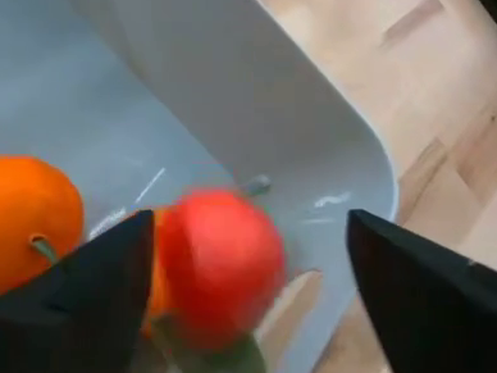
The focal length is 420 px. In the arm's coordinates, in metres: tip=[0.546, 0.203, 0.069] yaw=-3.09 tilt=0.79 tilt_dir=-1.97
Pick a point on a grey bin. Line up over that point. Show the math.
Grey bin: pixel (63, 40)
Where the gripper would land: (215, 238)
Offset right in the picture: about -0.053 m
Offset up in the picture: about 0.091 m
Picture right, in the arm's axes = (cos(yaw), sin(yaw)) = (cos(-3.09), sin(-3.09)) = (-0.999, -0.052)
Picture up, in the arm's axes = (-sin(yaw), cos(yaw)) = (0.052, -0.999)
Move = offset right * picture right + offset up * picture up = -0.053 * (-0.999, -0.052) + 0.091 * (0.052, -0.999) = (0.058, -0.088) m
New position = tip + move = (0.546, 0.203) + (0.058, -0.088) = (0.604, 0.115) m
Distance to move = sqrt(0.058^2 + (-0.088)^2) = 0.105 m
Lined up before the move (within 0.02 m)? 0.105 >= 0.02, so no
